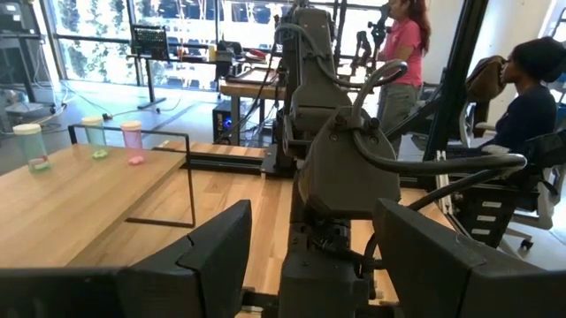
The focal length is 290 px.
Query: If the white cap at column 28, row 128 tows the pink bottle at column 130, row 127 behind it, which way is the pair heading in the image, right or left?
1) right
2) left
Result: 2)
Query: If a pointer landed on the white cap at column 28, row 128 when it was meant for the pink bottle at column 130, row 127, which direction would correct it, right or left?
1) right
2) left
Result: 1)
